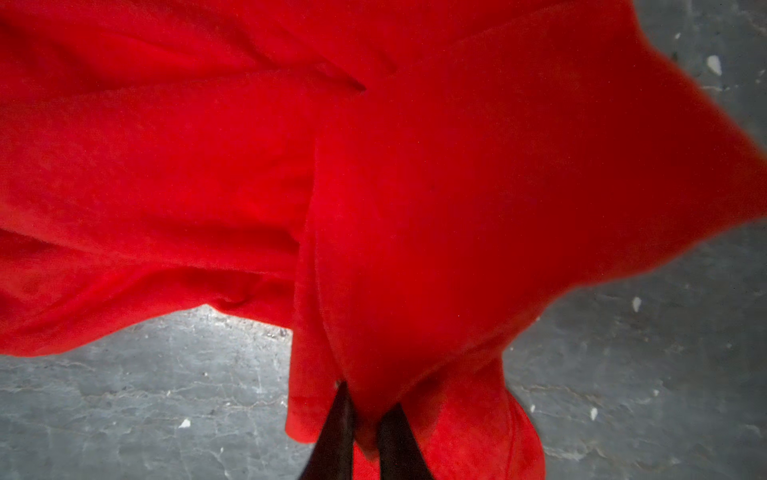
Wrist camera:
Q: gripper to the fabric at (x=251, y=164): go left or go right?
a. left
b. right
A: a.
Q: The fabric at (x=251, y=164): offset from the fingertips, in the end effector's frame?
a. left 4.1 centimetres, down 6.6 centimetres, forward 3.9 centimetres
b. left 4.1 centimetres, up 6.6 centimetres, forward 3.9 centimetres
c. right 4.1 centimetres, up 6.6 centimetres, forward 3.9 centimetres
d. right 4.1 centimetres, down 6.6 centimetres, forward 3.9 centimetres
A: b.
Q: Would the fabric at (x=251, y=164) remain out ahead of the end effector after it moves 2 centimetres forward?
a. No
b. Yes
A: b.
